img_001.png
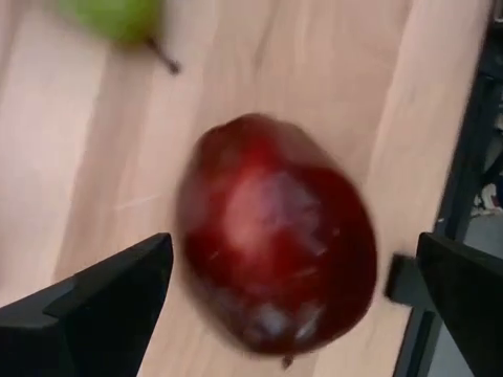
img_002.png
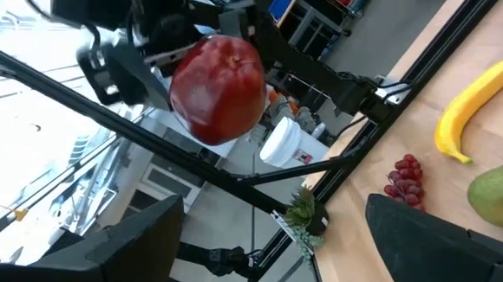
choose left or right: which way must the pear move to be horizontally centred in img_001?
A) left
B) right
B) right
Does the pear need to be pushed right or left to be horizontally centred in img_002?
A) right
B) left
B) left
